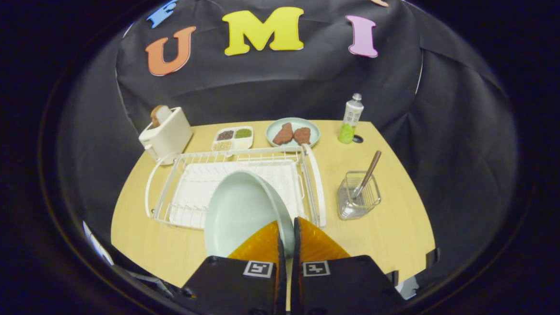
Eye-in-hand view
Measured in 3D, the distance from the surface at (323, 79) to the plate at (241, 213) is sixty-nine centimetres.
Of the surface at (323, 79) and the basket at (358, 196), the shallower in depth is the basket at (358, 196).
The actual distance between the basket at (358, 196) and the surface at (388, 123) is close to seventy-two centimetres.
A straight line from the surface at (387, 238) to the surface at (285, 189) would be thirty-two centimetres long.
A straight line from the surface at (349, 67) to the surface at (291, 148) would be fifty-four centimetres long.
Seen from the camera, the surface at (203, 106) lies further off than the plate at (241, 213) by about forty-seven centimetres.
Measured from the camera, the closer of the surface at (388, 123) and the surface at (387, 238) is the surface at (387, 238).
